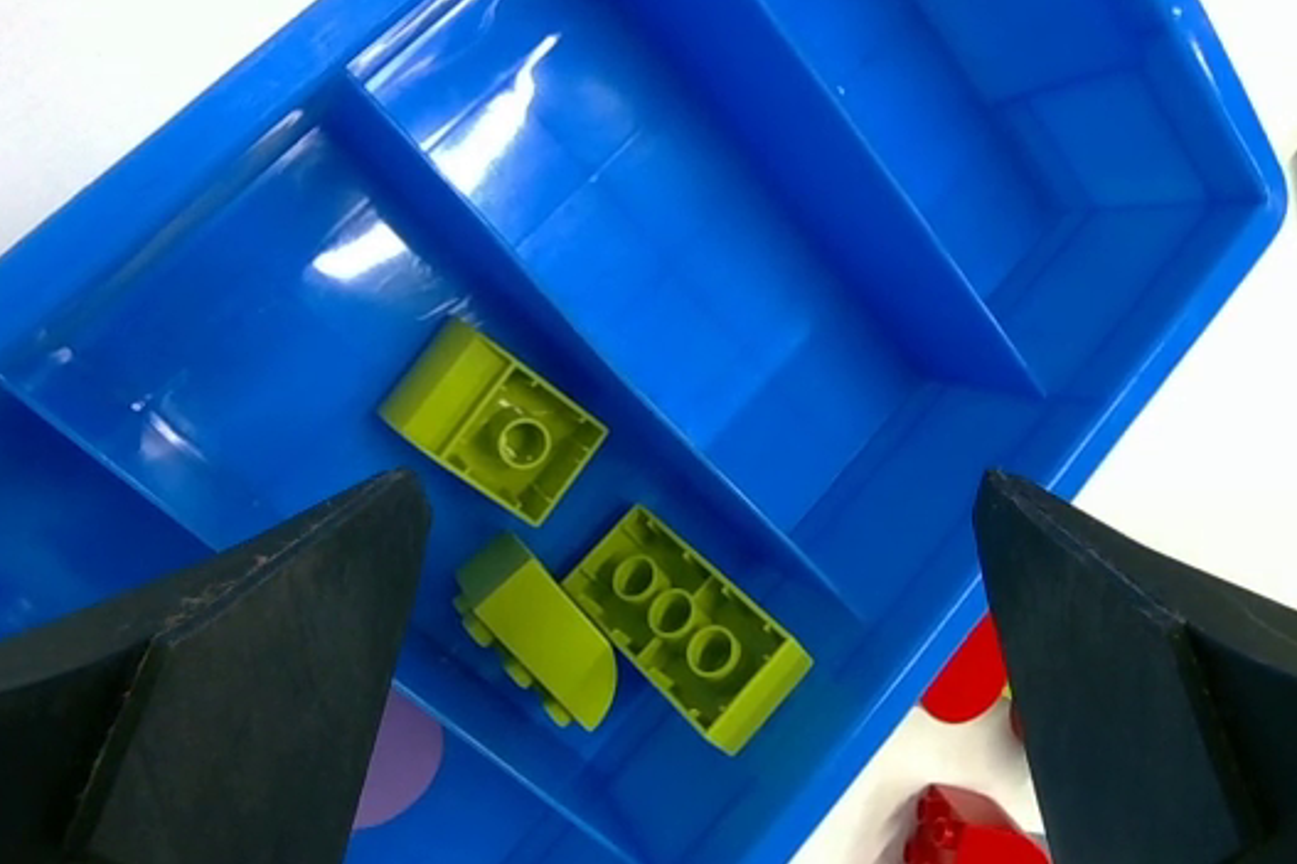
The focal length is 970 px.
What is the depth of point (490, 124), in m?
0.25
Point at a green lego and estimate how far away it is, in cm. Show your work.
Pixel: (471, 407)
Opposite edges: (415, 364), (571, 481)
Apparent size = sqrt((571 - 415)^2 + (481 - 364)^2) = 195 px
Physical size ≈ 4.9 cm
Distance = focal length * physical size / apparent size = 970 * 4.9 / 195 = 24.4 cm
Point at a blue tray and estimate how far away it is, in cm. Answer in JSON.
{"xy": [806, 112], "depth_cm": 24.4}
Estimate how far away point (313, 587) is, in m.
0.11
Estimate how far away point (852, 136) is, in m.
0.24
